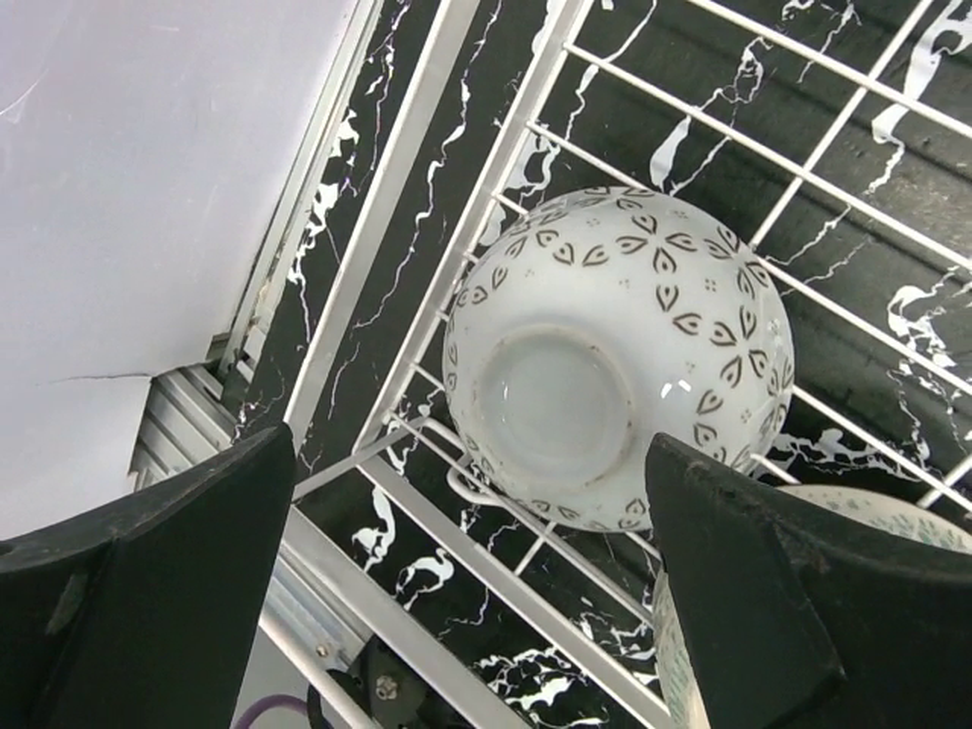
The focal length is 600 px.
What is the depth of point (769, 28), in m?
0.202
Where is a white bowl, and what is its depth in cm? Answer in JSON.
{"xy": [615, 322], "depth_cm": 15.3}
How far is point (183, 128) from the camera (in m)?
0.291
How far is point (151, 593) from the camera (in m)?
0.084
